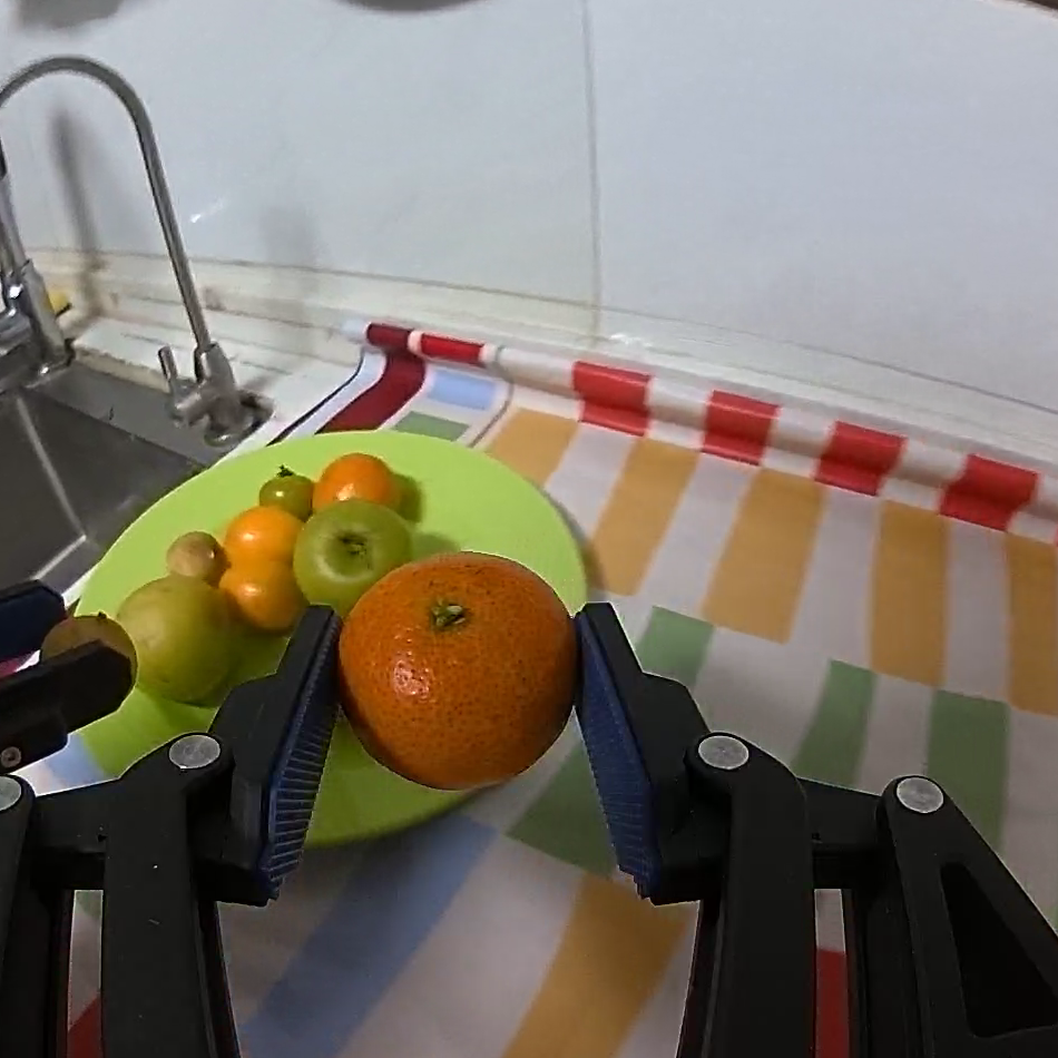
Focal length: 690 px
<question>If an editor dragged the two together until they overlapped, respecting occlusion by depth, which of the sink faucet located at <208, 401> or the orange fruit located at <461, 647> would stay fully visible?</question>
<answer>the orange fruit</answer>
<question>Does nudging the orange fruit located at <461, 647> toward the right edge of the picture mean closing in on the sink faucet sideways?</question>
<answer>no</answer>
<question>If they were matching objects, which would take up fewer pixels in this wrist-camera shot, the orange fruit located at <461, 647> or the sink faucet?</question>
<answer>the sink faucet</answer>
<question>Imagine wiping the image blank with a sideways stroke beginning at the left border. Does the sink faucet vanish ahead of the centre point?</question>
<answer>yes</answer>
